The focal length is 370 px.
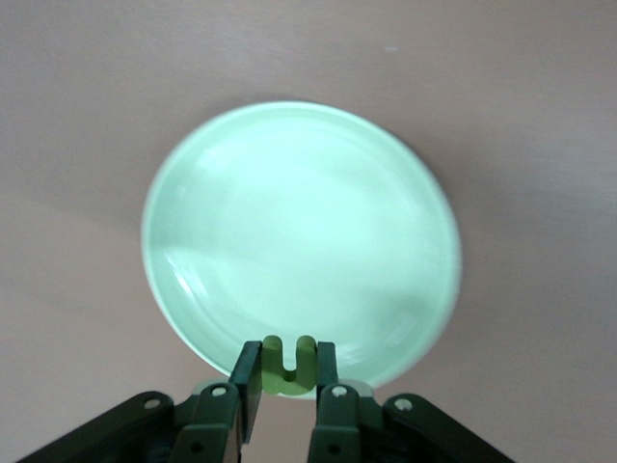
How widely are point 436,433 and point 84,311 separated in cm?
30.0

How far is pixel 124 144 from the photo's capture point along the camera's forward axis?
254 millimetres

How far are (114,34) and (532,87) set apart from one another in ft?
0.830

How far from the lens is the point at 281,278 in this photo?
0.262 metres

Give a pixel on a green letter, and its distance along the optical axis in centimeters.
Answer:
(273, 368), 15.5 centimeters

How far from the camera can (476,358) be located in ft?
0.874

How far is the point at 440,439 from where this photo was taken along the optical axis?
94 millimetres

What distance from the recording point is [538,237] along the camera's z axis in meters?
0.234

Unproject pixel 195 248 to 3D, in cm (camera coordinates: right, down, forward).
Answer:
(-8.2, 0.9, 26.2)

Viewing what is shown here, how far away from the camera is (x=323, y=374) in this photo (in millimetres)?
132

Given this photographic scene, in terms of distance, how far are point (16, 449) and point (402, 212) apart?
1.419 feet

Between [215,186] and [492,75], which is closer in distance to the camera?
[492,75]

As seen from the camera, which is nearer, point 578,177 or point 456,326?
point 578,177

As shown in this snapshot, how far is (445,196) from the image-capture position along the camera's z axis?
0.234m

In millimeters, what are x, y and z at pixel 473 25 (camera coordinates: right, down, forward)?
(89, -115, 203)

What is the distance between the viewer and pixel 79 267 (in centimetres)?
29.1

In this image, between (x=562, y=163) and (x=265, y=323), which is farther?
(x=265, y=323)

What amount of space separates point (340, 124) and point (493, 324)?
6.73 inches
